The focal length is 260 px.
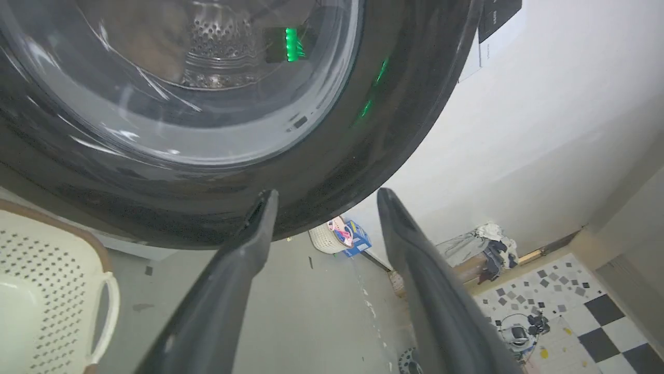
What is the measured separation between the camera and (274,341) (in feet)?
2.571

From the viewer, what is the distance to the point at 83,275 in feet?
1.181

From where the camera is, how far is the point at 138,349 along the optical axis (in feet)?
1.514

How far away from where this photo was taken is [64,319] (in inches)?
13.99

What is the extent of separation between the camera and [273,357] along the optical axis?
29.37 inches

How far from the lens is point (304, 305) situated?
100.4cm

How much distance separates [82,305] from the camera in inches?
14.05

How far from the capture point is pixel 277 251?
40.89 inches

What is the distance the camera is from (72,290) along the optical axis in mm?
365
